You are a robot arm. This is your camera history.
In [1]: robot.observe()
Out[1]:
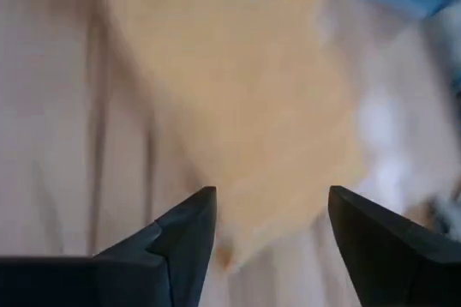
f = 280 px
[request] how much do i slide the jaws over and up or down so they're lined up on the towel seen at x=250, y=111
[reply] left by 0.9 cm, up by 0.4 cm
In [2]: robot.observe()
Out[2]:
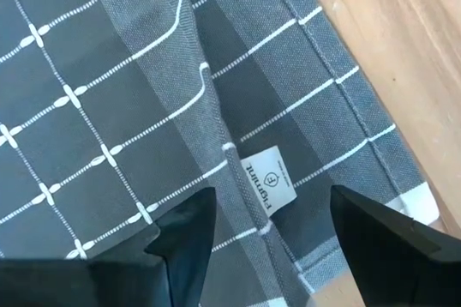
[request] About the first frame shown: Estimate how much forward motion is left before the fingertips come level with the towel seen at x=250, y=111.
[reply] 15.0 cm
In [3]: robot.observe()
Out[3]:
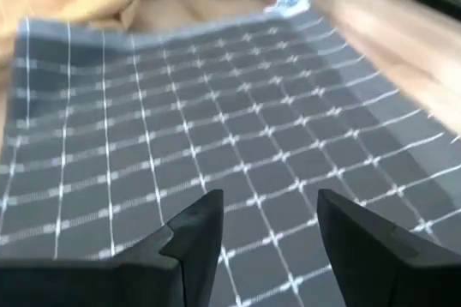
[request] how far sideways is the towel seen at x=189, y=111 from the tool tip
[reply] left by 6.6 cm
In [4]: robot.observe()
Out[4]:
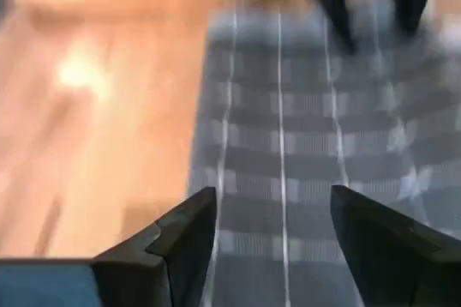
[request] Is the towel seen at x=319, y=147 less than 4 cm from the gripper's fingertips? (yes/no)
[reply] no
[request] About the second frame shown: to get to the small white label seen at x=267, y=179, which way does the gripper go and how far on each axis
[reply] left by 0.2 cm, up by 0.2 cm, forward by 1.6 cm
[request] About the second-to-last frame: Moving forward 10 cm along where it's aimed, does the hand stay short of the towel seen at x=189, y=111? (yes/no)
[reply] yes
